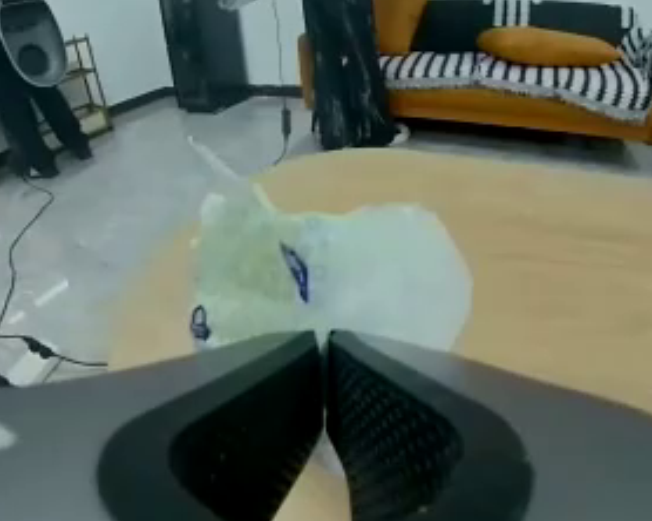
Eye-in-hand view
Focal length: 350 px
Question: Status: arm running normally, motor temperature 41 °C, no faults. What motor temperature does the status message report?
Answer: 41 °C

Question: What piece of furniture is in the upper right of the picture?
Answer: A sofa

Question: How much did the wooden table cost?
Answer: Can't tell from a photo

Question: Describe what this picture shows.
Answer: A gripper's two dark fingers point toward a crumpled, translucent whitish item with blue markings on a light wooden table, with an orange sofa and a grey floor in the background.

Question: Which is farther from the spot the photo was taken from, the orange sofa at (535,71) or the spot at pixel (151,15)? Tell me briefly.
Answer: Farther: the spot at pixel (151,15)

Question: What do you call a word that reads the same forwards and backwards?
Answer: A palindrome

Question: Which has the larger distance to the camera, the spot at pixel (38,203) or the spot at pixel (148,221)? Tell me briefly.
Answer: The spot at pixel (38,203).

